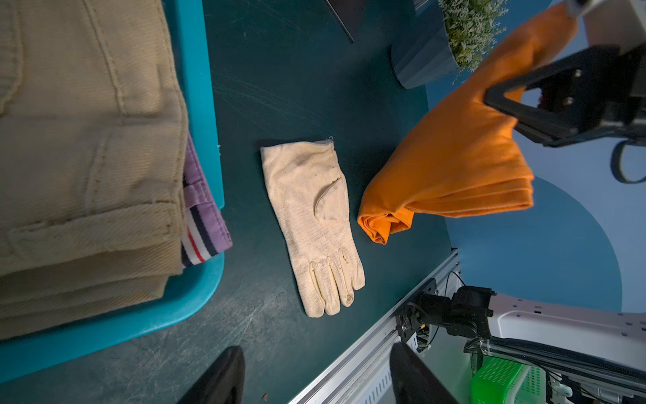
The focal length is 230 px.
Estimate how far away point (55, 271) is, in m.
0.088
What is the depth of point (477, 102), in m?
0.241
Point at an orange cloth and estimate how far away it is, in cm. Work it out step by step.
Position in the image: (456, 171)
Edges: (445, 98), (532, 188)
Apparent size = √((532 − 445)² + (188 − 98)²) = 125 px
Real size ≈ 13.4 cm
Depth = focal length × real size / apparent size = 230 × 13.4 / 125 = 24.7 cm
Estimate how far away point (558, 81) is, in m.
0.206
